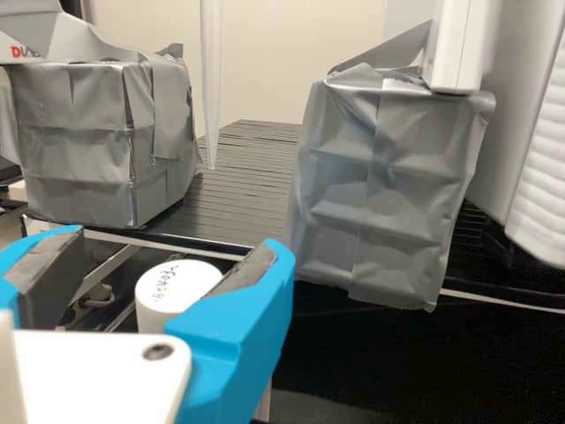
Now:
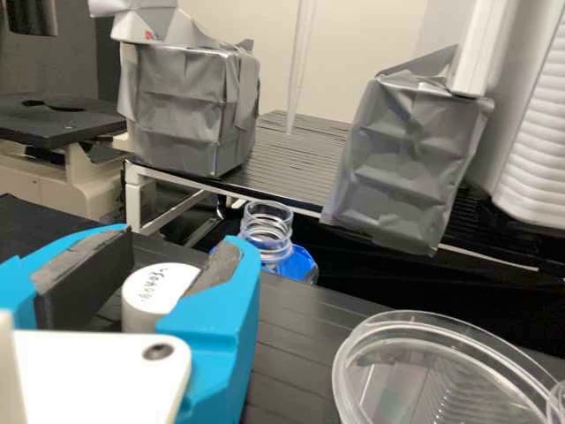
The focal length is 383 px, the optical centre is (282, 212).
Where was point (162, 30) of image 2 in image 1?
[41, 43]
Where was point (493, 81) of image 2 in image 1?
[487, 65]
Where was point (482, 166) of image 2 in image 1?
[484, 182]
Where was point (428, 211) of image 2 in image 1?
[418, 256]
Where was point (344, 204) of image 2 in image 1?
[304, 253]
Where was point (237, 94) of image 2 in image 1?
[152, 116]
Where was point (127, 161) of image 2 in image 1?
[25, 216]
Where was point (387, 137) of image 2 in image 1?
[349, 160]
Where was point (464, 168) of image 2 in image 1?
[462, 194]
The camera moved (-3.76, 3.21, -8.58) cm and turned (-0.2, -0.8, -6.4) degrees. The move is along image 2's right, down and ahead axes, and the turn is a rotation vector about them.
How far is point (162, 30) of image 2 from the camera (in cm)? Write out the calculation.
Same point in image 1: (41, 43)
Lens distortion: small
With the camera's turn undone = (41, 43) rotated by (0.2, 0.8, 6.4) degrees = (68, 17)
Parallax in x = 68 - 162 = -94 px
Pixels from centre = 68 - 282 = -214 px
Depth = (focal length * move right - pixels from centre * move ahead) / parallax = (383 * (-3.76) - (-214) * (-8.58)) / (-94) = (-1440.08 - 1836.12) / (-94) = -3276.2 / (-94) = 34.9 cm
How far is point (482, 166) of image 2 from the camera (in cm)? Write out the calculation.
Same point in image 1: (484, 182)
Lens distortion: small
With the camera's turn undone = (484, 182) rotated by (0.2, 0.8, 6.4) degrees = (493, 204)
Parallax in y = 204 - 166 = 38 px
Pixels from centre = 204 - 212 = -8 px
Depth = (focal length * move down - pixels from centre * move ahead) / parallax = (383 * 3.21 - (-8) * (-8.58)) / 38 = (1229.43 - 68.64) / 38 = 1160.79 / 38 = 30.5 cm
